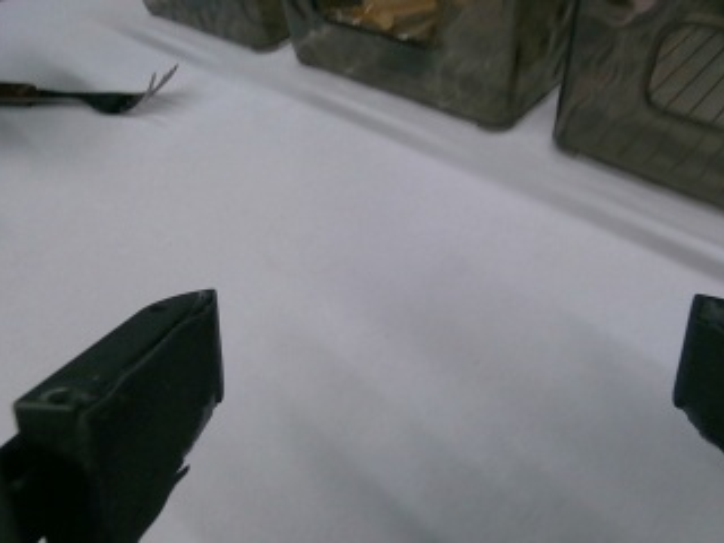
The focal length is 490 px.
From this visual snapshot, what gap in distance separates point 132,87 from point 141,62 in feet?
0.117

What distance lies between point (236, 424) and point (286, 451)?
0.060 ft

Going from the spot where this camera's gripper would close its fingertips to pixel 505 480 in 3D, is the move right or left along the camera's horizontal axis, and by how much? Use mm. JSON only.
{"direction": "right", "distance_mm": 20}

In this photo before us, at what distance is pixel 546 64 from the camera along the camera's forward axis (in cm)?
21.9

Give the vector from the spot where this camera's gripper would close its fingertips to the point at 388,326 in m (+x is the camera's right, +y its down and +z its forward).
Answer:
(-0.008, 0.012, 0.049)

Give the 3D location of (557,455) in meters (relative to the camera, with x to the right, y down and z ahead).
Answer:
(0.051, 0.048, 0.124)

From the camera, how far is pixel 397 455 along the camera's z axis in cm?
13.2

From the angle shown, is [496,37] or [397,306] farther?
[496,37]

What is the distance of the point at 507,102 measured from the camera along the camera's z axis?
212 mm

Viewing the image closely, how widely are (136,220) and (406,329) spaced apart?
13.4 centimetres

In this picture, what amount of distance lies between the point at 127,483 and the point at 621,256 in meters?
0.159

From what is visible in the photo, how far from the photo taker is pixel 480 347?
15.0 cm

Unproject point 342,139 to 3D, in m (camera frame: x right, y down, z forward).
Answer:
(-0.009, -0.063, 0.237)

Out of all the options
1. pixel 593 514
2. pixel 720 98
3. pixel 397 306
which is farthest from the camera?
pixel 720 98

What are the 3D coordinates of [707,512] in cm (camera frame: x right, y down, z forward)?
(8.2, 5.7, 11.0)

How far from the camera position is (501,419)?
0.134 m

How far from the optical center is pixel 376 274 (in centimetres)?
17.7

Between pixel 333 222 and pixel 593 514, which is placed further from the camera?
pixel 333 222

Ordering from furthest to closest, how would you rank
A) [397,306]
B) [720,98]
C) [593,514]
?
[720,98] → [397,306] → [593,514]

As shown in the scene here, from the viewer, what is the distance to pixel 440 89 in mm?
229

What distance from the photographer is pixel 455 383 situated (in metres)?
0.143

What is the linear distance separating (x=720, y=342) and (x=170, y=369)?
0.282 ft

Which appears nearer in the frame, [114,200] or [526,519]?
[526,519]

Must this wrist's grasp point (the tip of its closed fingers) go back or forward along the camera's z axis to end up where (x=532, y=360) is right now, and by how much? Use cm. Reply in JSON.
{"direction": "forward", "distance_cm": 3.2}

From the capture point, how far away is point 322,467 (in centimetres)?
13.4

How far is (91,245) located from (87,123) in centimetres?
11.1

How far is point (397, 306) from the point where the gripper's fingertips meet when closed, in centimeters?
5.5
